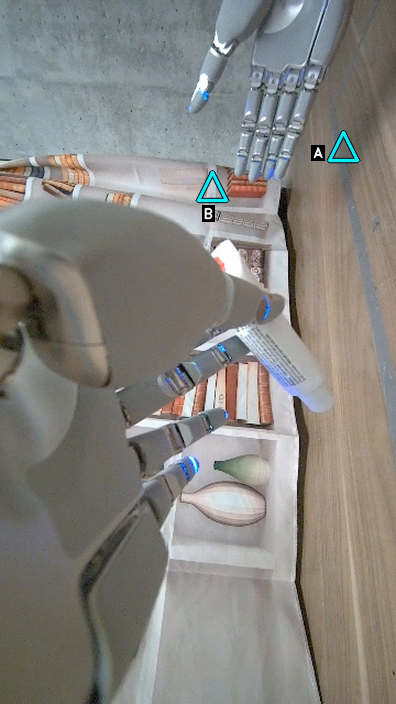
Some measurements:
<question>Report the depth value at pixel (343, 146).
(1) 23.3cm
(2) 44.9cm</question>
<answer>2</answer>
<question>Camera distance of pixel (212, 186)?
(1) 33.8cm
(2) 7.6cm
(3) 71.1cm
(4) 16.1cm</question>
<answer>3</answer>
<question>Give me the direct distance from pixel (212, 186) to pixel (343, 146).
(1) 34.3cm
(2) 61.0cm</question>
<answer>1</answer>
